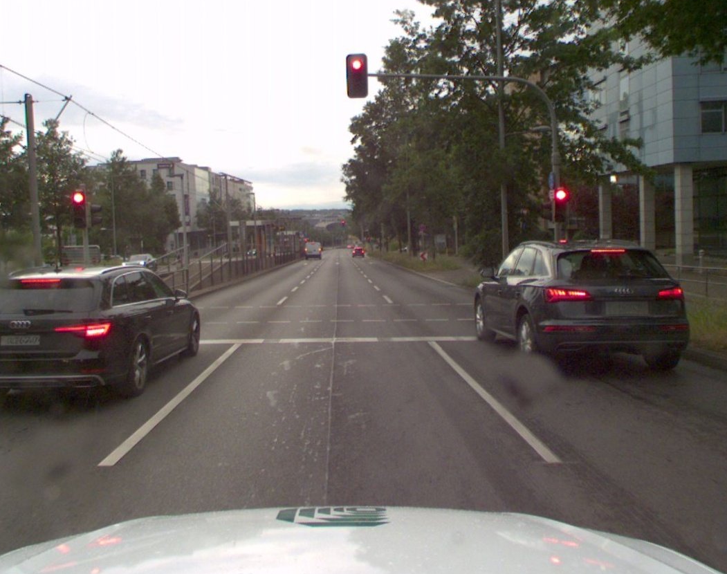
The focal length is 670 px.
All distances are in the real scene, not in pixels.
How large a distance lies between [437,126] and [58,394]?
17.5 m

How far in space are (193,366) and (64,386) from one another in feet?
7.29

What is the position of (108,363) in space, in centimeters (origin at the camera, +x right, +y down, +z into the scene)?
(-254, 74, 654)

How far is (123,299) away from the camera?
7.11 m

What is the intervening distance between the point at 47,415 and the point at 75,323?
88 cm

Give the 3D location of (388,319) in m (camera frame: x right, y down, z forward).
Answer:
(0.51, 0.69, 15.23)

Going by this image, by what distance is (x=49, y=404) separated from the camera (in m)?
6.44

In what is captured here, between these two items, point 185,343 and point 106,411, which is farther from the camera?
point 185,343

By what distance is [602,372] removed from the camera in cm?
844

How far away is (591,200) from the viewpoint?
202ft

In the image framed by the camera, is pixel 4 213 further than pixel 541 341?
Yes

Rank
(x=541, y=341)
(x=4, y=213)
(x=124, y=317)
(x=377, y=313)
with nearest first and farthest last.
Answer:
(x=124, y=317) → (x=541, y=341) → (x=377, y=313) → (x=4, y=213)

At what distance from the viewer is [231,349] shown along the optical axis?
10.5 metres

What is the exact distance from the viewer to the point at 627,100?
45.6 m

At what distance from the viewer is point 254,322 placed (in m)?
14.6

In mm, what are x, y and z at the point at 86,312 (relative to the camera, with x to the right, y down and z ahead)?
(-2768, 248, 6515)

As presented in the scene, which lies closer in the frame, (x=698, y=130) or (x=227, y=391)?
(x=227, y=391)

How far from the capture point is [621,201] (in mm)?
62387

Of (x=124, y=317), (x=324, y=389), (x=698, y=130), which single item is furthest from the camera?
(x=698, y=130)

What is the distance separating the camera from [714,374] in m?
8.24

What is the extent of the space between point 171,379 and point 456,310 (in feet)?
33.2

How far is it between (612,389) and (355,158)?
52.1 metres

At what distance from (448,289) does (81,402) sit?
19699 mm
